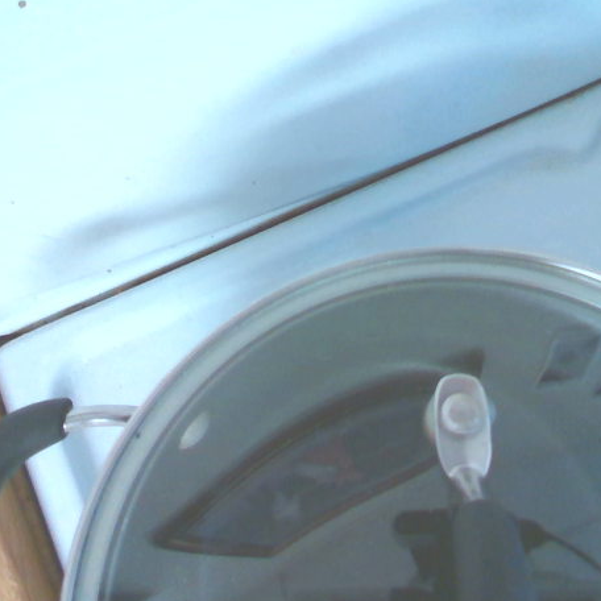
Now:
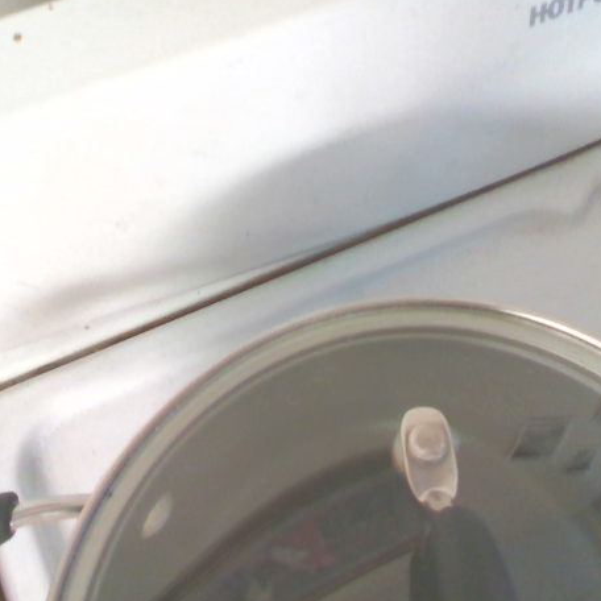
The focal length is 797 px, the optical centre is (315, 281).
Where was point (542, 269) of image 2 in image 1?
[548, 207]
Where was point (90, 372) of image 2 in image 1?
[114, 312]
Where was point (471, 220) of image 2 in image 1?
[478, 160]
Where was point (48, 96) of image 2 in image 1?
[52, 61]
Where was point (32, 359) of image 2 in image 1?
[60, 301]
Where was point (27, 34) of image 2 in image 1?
[30, 0]
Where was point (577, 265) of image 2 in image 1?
[584, 202]
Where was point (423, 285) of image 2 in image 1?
[430, 225]
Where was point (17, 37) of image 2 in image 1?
[22, 3]
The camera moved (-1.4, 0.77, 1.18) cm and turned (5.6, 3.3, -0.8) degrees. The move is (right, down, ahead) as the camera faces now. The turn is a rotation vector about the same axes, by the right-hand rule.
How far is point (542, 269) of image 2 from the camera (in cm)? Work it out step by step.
In image 1: (548, 207)
Lens distortion: small
With the camera's turn undone = (548, 207) rotated by (-5.6, -3.3, 0.8) degrees = (499, 289)
Parallax in x = 499 - 542 = -43 px
Pixels from centre = 499 - 315 = 184 px
Depth = (focal length * move right - pixels from centre * move ahead) / parallax = (797 * (-1.4) - 184 * 1.18) / (-43) = (-1115.8 - 217.12) / (-43) = -1332.92 / (-43) = 31.0 cm
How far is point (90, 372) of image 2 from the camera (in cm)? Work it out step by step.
In image 1: (114, 312)
Lens distortion: small
With the camera's turn undone = (114, 312) rotated by (-5.6, -3.3, 0.8) degrees = (61, 389)
Parallax in x = 61 - 90 = -29 px
Pixels from centre = 61 - 315 = -254 px
Depth = (focal length * move right - pixels from centre * move ahead) / parallax = (797 * (-1.4) - (-254) * 1.18) / (-29) = (-1115.8 - (-299.72)) / (-29) = -816.08 / (-29) = 28.1 cm
